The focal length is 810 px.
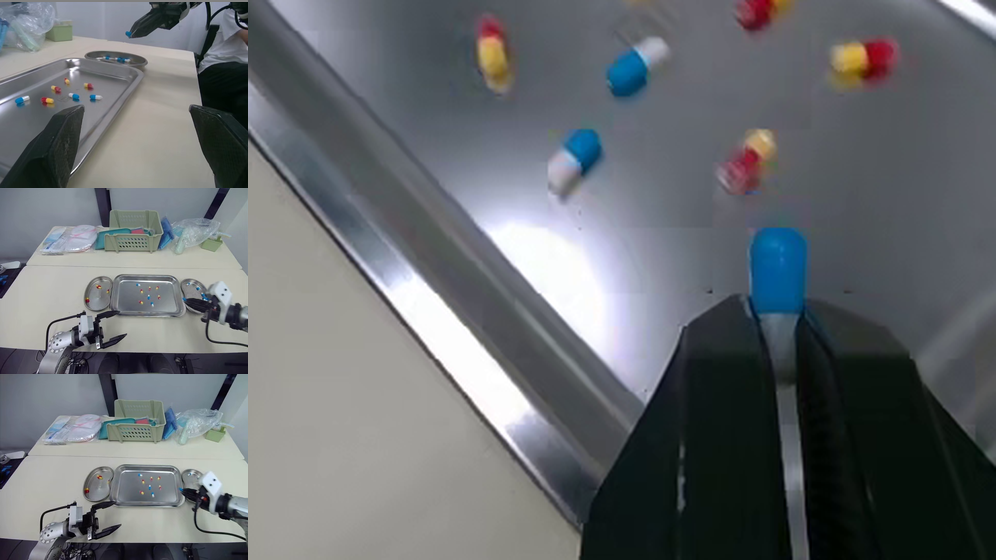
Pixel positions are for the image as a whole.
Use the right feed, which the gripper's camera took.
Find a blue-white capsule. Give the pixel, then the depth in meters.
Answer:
(778, 270), 0.100 meters

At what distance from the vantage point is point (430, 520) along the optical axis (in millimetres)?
190

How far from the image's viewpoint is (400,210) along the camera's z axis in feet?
0.71

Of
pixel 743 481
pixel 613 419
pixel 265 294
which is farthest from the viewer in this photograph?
pixel 265 294

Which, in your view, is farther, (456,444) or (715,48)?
(715,48)

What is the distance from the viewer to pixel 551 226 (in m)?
0.22

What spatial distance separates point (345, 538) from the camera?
0.19m

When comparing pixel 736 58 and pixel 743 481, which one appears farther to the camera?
pixel 736 58

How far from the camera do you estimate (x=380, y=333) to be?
8.36 inches

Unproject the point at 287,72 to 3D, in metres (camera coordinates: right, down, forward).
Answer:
(-0.096, -0.060, 0.240)

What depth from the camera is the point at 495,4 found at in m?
0.26

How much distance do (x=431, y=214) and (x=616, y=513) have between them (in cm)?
16.4

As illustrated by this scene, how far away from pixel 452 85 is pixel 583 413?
0.373 ft

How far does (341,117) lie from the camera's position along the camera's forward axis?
23.5 cm

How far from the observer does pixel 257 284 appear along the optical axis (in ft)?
0.73

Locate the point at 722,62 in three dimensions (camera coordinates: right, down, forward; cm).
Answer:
(3.0, -6.6, 24.0)

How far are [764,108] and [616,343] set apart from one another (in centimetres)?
8.4

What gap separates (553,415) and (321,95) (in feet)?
0.41
